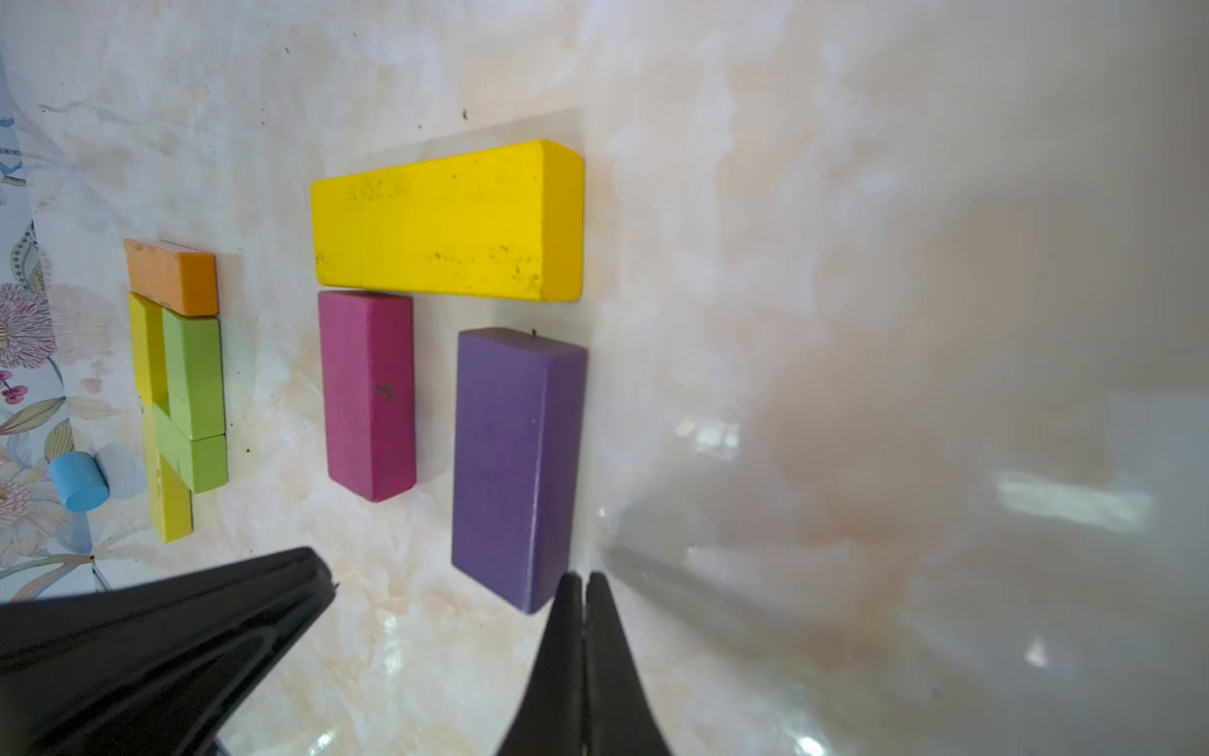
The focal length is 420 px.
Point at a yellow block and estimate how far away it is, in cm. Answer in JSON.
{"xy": [468, 224], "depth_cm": 9.6}
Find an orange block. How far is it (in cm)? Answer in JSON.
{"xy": [174, 276], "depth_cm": 20.6}
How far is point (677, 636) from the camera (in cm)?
9.9
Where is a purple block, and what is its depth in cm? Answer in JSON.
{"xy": [522, 373], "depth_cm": 9.4}
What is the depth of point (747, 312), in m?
0.082
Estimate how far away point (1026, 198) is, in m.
0.061
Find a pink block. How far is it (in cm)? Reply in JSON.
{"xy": [363, 319], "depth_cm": 12.4}
